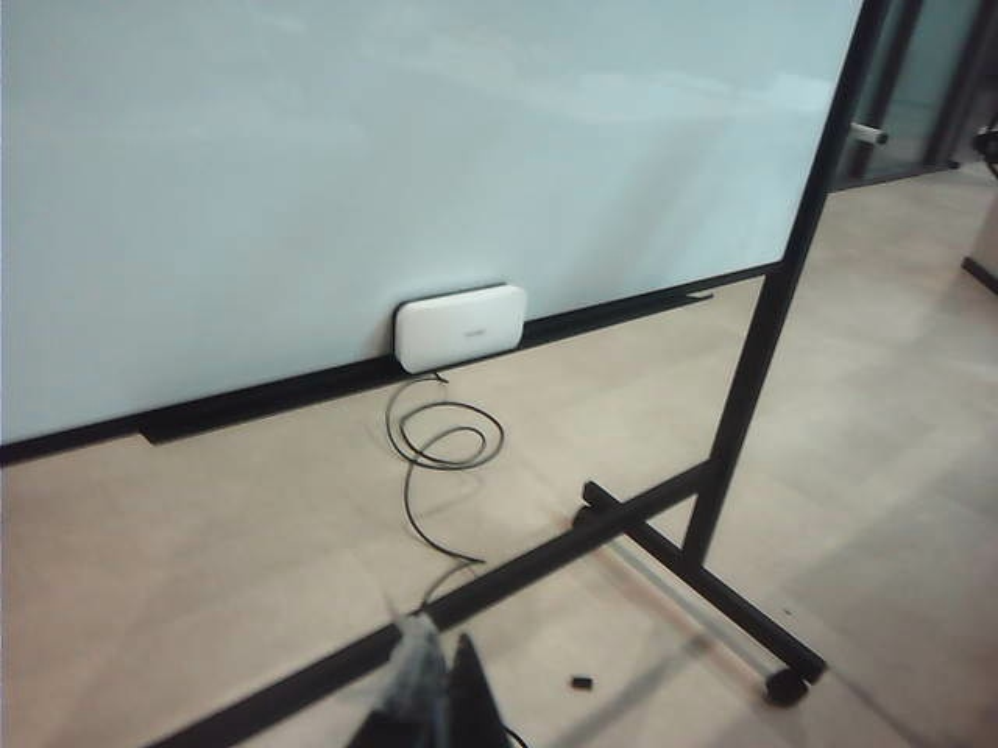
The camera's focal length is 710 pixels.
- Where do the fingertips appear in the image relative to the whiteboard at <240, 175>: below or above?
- The fingertips appear below the whiteboard at <240, 175> in the image.
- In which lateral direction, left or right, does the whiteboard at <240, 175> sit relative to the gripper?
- From what I can see, left.
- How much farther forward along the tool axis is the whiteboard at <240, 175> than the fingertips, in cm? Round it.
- Around 40 cm to go.
